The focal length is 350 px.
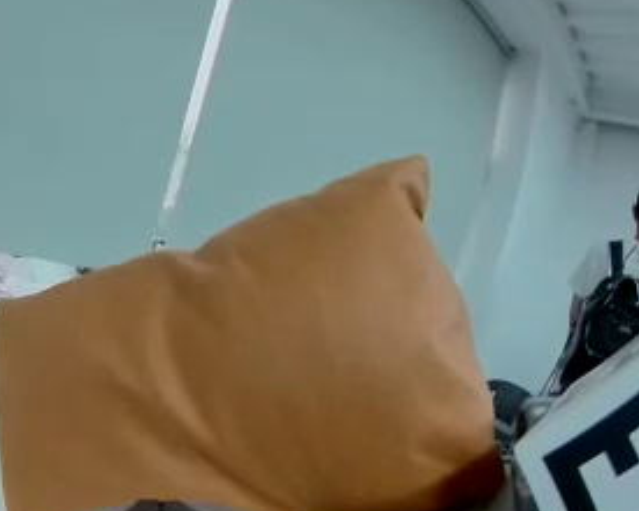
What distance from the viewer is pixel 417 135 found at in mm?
1738

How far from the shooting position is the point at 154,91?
3.052 ft

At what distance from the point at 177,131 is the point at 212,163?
15.1 centimetres

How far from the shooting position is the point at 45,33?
2.273 feet

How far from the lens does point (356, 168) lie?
4.975 feet

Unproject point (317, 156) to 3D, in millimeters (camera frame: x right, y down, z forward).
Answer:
(2, -363, 1370)

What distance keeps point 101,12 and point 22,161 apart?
48.0 cm

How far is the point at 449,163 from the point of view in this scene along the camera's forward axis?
6.442ft

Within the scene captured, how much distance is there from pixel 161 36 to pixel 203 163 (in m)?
0.404

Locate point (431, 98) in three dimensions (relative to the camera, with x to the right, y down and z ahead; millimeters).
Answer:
(553, -732, 1763)

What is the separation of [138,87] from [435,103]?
1.398 m

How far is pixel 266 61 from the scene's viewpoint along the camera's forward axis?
3.790 ft

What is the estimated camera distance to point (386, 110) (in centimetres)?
157.1

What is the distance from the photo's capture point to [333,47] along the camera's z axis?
1.330 metres

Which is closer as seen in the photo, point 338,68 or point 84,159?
point 84,159

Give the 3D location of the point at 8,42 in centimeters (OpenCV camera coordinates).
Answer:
(-71.1, -62.1, 62.9)

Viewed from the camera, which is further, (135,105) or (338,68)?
(338,68)

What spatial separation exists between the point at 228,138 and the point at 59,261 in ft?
2.166

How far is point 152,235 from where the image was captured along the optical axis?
3.295 feet

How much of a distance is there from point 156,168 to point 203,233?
0.858 feet

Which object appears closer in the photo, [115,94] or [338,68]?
[115,94]
